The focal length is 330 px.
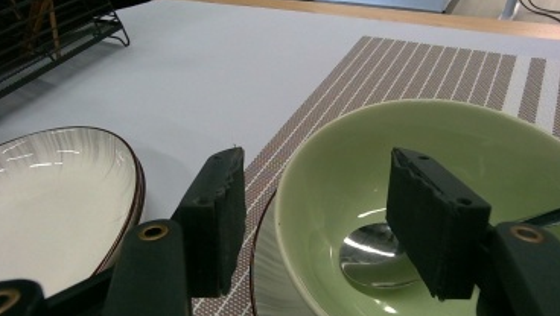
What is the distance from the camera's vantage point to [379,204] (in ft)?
0.61

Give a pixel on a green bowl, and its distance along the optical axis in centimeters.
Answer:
(475, 152), 15.6 centimeters

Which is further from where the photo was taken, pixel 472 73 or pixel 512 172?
pixel 472 73

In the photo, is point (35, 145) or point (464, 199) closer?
point (464, 199)

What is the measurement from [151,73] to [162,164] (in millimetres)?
163

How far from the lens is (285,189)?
0.14 metres

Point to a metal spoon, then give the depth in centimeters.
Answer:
(381, 252), 16.3 centimeters

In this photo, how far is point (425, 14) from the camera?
0.43m

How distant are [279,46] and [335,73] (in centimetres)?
9.4

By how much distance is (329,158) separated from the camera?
0.536 feet

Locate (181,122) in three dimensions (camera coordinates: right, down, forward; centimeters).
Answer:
(-9.0, -3.3, 30.8)

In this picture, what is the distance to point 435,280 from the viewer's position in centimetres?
7.5

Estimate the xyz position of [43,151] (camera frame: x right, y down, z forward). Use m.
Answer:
(-0.184, -0.005, 0.261)

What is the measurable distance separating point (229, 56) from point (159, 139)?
14.2 cm

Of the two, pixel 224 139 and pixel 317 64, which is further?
pixel 317 64

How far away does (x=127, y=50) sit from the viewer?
442 mm

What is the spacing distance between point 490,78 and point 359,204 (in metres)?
0.19

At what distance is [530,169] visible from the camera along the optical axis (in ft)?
0.46

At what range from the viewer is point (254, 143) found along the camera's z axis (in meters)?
0.27
